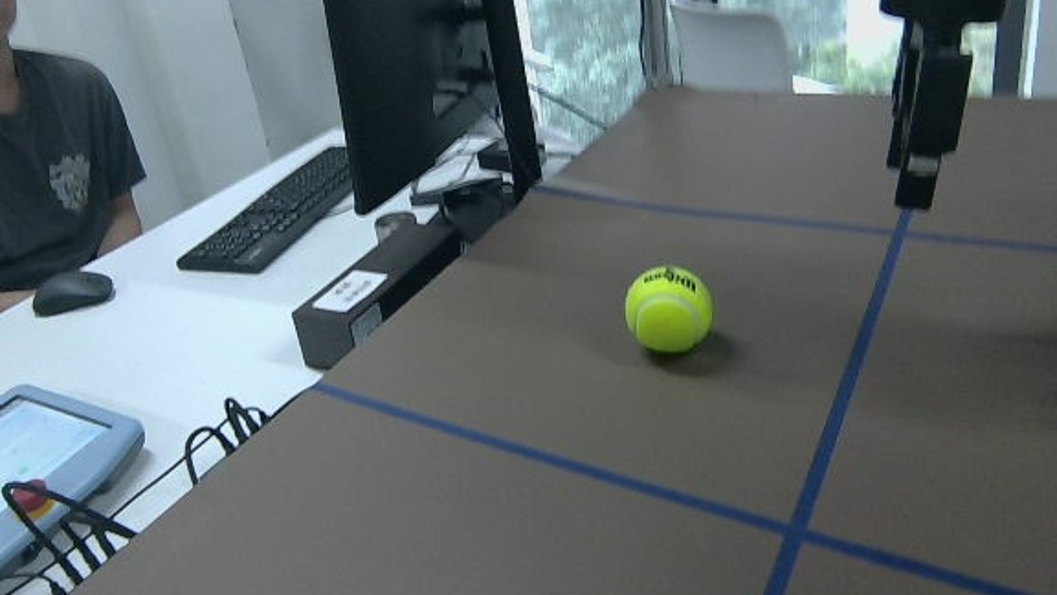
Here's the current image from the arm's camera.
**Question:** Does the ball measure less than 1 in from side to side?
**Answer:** no

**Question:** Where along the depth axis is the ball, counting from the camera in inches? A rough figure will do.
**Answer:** 26

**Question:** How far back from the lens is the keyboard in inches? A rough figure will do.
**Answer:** 52

